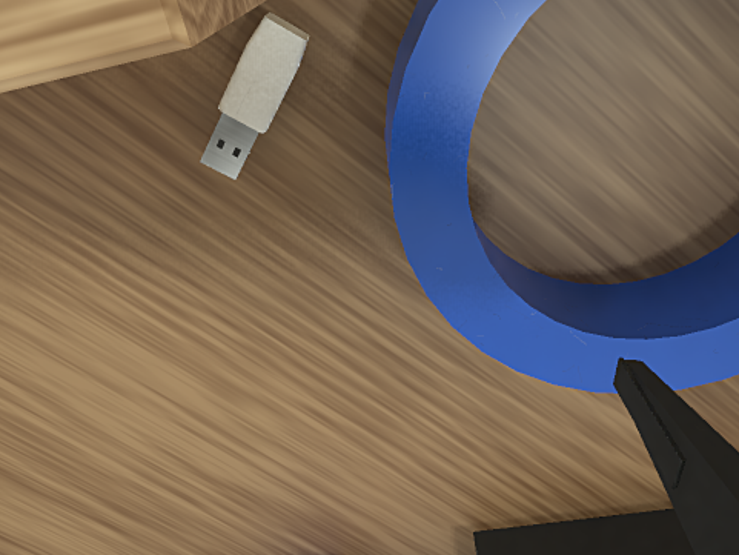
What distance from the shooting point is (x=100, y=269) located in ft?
0.500

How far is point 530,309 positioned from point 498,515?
0.088 metres

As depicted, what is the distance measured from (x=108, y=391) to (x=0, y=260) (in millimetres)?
43

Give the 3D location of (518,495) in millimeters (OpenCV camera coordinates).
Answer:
(43, 63, 187)

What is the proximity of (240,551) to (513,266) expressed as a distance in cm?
12.3

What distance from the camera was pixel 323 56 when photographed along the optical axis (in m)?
0.131

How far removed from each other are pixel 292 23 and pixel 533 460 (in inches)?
5.09

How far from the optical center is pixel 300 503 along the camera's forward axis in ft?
0.617

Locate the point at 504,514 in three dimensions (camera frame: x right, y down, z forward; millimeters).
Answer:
(40, 69, 191)

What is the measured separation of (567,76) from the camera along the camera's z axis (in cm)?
13.4

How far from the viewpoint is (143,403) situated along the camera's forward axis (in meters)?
0.171

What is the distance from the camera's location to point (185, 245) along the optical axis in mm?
150

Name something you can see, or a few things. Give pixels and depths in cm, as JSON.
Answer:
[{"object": "plug", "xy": [254, 93], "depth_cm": 12.4}]

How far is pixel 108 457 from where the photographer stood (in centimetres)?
17.9

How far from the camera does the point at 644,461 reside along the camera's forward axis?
0.182m
